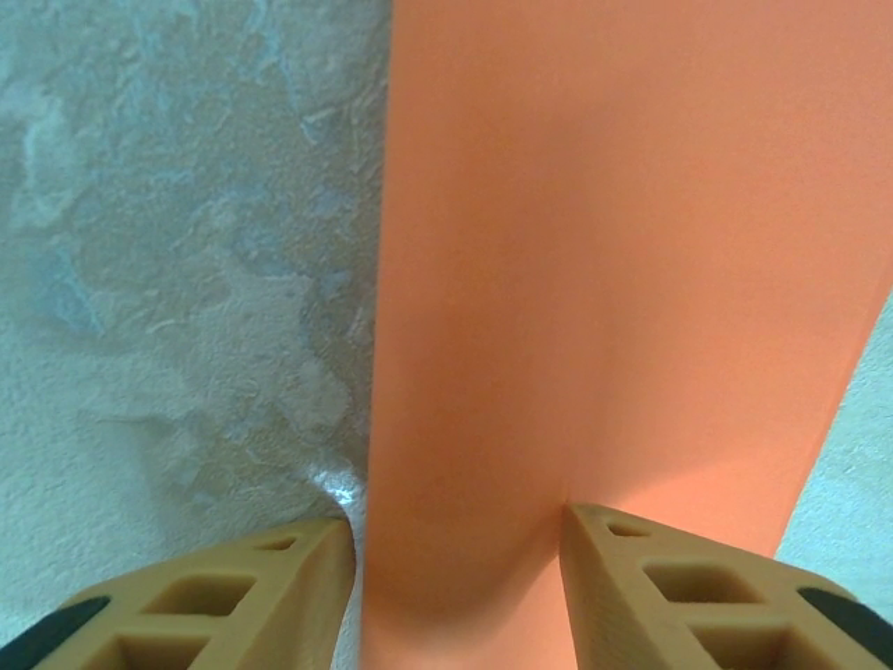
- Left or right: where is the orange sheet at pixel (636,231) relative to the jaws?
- Right, judging by the image.
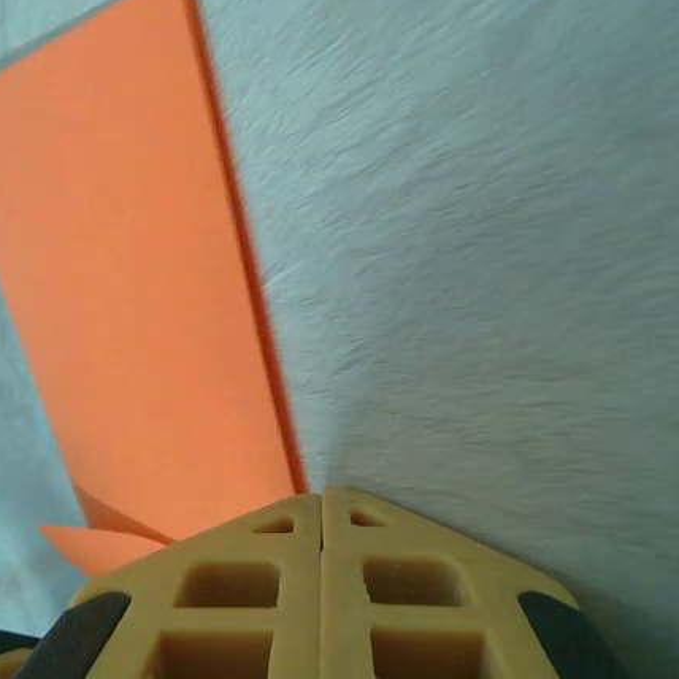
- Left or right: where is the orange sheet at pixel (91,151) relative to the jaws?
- Left, judging by the image.
